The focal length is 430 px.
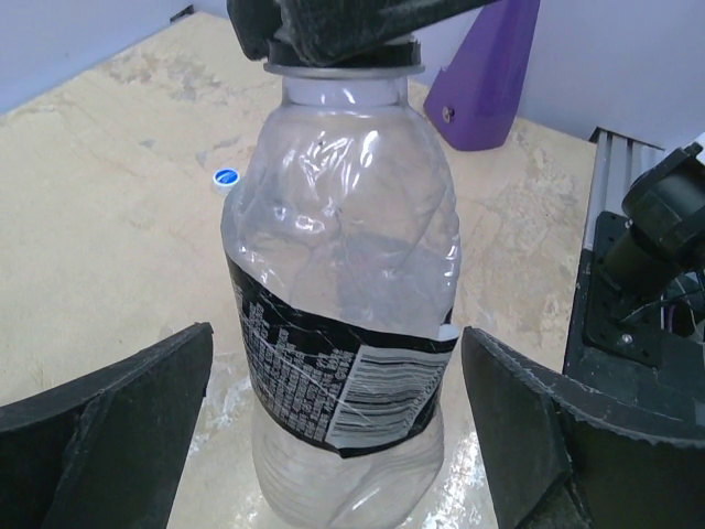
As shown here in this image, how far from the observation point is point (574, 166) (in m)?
0.588

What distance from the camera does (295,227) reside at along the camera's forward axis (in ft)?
0.405

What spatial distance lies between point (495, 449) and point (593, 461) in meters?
0.047

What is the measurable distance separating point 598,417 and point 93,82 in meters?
0.712

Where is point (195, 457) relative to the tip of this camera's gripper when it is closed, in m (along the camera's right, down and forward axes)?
(-0.112, 0.115, 0.165)

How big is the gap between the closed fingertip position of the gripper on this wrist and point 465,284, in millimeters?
314

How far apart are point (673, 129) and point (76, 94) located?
32.46 inches

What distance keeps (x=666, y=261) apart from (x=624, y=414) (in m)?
0.386

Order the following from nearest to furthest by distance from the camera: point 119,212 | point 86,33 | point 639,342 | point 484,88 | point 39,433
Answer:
1. point 39,433
2. point 639,342
3. point 119,212
4. point 484,88
5. point 86,33

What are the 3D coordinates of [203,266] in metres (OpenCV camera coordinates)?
(-0.153, -0.002, 0.419)

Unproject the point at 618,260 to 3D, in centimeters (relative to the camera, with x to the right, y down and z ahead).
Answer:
(26.0, -0.7, 42.7)

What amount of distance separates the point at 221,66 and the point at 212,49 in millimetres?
58

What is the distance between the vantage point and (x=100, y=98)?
22.22 inches

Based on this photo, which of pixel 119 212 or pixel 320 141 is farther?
pixel 119 212

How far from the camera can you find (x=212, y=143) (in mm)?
531

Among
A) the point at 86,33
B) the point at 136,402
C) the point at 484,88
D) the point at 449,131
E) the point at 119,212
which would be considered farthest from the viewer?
the point at 86,33

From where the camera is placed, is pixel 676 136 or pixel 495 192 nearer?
pixel 495 192

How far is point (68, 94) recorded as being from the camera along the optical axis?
564mm

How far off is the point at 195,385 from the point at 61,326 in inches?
12.30

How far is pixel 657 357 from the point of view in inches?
15.71

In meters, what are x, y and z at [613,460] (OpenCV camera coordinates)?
(0.036, 0.027, 0.061)

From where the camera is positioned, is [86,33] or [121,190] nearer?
[121,190]

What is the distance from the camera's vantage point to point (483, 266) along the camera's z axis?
459 mm

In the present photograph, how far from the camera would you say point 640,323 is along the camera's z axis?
0.419 metres

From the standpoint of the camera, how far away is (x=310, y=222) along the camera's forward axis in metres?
0.122

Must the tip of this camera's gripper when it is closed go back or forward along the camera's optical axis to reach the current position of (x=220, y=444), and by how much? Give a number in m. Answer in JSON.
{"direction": "forward", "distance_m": 0.173}

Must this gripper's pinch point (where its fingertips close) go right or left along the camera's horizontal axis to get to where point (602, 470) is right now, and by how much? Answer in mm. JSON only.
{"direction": "right", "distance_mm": 44}
